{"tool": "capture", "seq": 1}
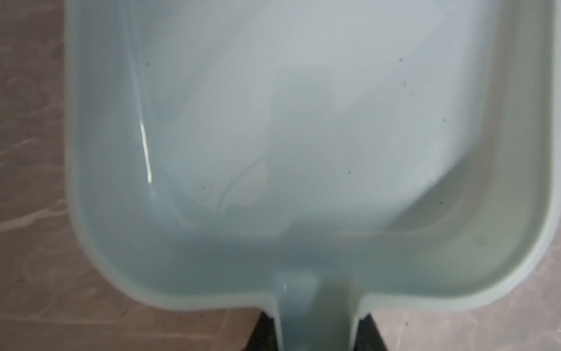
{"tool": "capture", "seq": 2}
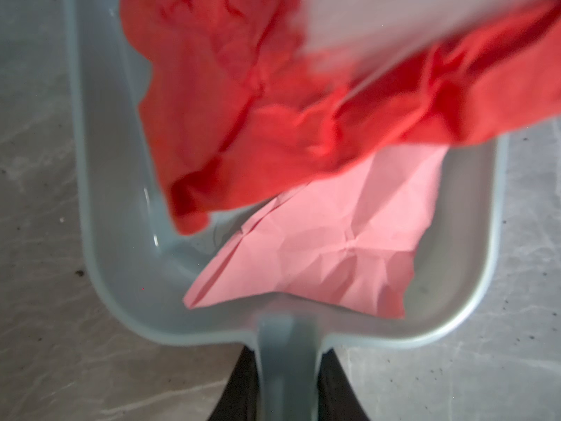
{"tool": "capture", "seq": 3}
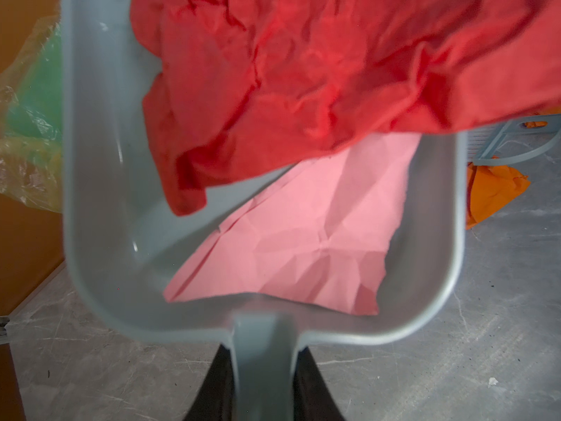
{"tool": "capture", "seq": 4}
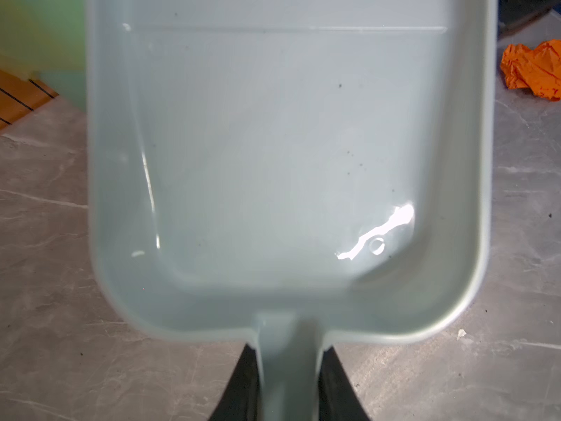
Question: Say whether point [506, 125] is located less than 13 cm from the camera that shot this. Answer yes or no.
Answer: No.

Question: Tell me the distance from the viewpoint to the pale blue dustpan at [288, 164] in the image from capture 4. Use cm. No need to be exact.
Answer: The pale blue dustpan at [288, 164] in the image from capture 4 sits about 10 cm away.

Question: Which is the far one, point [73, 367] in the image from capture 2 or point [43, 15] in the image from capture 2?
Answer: It would be point [73, 367] in the image from capture 2.

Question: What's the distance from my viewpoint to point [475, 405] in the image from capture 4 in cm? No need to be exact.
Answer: I'd estimate 25 cm.

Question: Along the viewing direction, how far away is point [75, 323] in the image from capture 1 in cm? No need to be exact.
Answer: Roughly 11 cm.

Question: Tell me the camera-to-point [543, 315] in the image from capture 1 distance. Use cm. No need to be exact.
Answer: Roughly 11 cm.

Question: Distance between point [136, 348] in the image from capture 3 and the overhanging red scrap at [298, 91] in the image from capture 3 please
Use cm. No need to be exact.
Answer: Approximately 49 cm.

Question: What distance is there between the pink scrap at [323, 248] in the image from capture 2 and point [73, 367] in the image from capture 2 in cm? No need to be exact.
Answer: roughly 12 cm

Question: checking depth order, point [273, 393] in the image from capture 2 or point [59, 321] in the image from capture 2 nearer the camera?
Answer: Point [273, 393] in the image from capture 2 is the nearer one.

